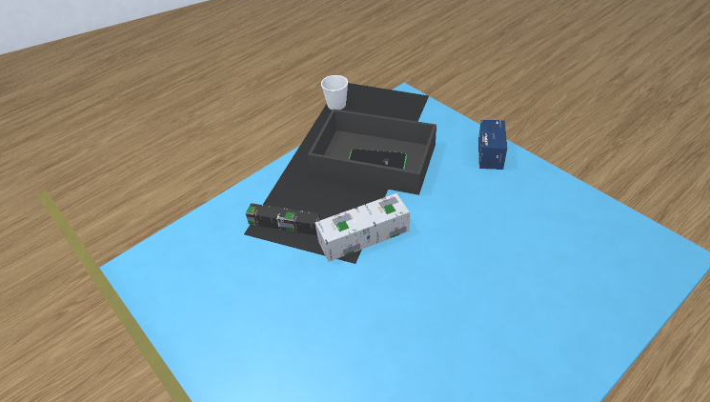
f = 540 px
Tell me the distance from the viewpoint to the box at column 282, row 218.
A. 2.14 m
B. 0.81 m
C. 3.48 m
D. 1.32 m
D.
Quick one: depth of the cup at column 337, row 95?
A. 0.63 m
B. 1.61 m
C. 2.59 m
D. 1.00 m
B.
Between the spot at column 582, row 144 and the phone at column 378, row 157, which is nearer the lens?
A. the phone at column 378, row 157
B. the spot at column 582, row 144
A.
Which is further into the scene, the spot at column 318, row 149 or the spot at column 354, row 227?
A. the spot at column 318, row 149
B. the spot at column 354, row 227
A.
